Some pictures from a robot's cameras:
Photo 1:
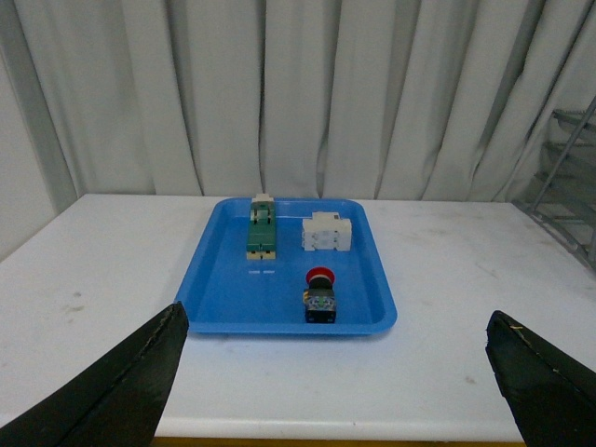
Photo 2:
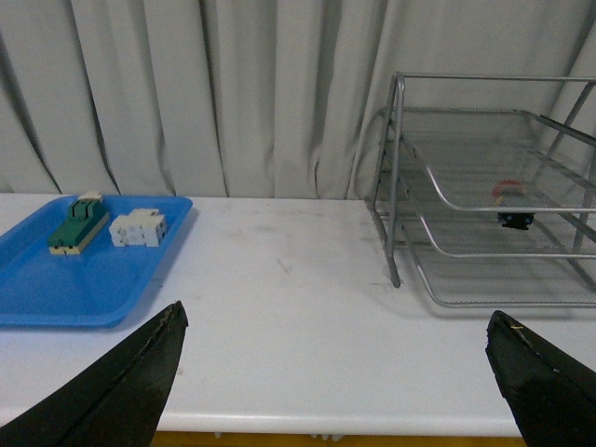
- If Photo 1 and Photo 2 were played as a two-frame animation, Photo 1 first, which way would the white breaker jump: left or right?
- Left
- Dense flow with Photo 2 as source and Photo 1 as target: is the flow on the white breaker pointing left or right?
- Right
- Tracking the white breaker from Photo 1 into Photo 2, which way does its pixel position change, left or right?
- Left
